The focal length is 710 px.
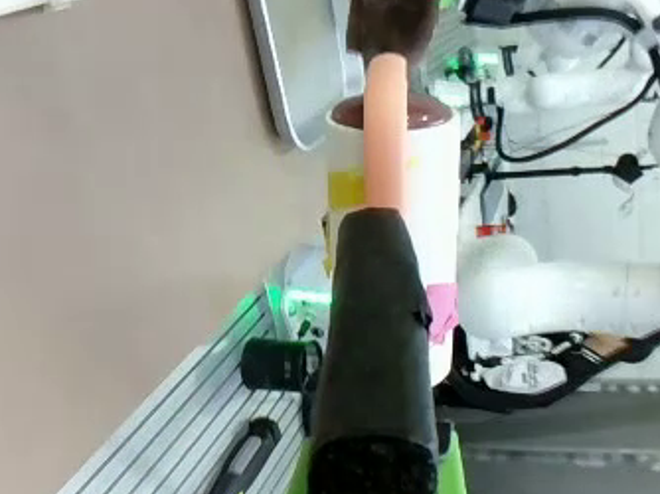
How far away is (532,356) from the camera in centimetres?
270.8

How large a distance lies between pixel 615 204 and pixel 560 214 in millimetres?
320

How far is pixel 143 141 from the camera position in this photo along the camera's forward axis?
608 mm

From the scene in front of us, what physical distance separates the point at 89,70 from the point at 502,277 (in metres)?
0.66

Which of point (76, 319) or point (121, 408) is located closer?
point (76, 319)

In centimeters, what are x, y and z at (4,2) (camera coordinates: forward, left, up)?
(39.3, 20.0, 15.2)

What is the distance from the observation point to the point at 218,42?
0.72 m

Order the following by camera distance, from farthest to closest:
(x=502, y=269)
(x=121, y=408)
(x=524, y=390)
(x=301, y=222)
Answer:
1. (x=524, y=390)
2. (x=502, y=269)
3. (x=301, y=222)
4. (x=121, y=408)

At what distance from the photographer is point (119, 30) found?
1.882ft

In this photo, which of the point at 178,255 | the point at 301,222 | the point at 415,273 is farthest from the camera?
the point at 301,222

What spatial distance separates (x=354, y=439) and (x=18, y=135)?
44.1 cm

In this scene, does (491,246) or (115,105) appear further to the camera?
(491,246)

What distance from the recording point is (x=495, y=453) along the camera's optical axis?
12.764ft

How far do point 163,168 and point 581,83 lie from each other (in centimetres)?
171.7

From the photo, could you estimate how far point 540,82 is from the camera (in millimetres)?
2061

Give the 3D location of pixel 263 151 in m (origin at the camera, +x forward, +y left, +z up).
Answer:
(0.814, 0.076, 0.111)

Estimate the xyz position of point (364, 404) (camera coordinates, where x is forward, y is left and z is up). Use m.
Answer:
(0.114, -0.006, -0.025)

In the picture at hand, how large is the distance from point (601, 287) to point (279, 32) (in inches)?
21.84

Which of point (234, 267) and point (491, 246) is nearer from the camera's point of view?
point (234, 267)

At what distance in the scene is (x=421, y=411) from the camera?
115 mm

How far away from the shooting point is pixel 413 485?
0.347 ft

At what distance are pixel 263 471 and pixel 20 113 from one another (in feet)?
2.42

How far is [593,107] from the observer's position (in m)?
2.16
